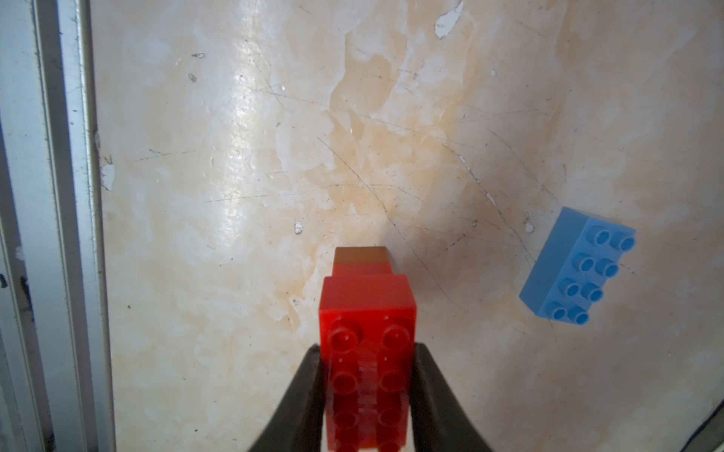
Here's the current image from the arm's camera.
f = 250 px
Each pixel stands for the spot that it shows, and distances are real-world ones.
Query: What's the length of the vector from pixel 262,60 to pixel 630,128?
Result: 8.1 inches
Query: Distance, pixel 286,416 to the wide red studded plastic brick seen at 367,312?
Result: 1.2 inches
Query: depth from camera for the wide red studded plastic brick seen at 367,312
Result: 3.0 inches
